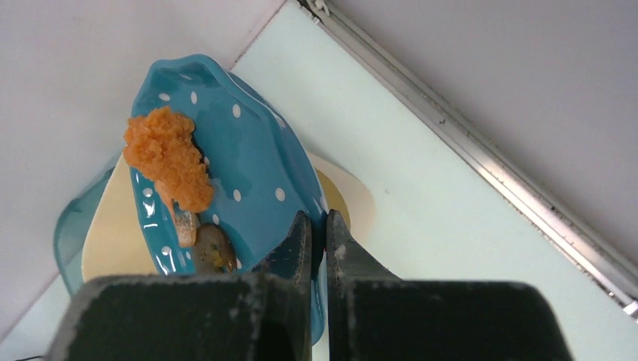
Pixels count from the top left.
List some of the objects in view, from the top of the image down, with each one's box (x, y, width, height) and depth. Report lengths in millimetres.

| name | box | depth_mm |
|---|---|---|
| orange fried food | [123, 106, 91, 107] | 185 |
| brown mussel | [193, 223, 44, 50] | 205 |

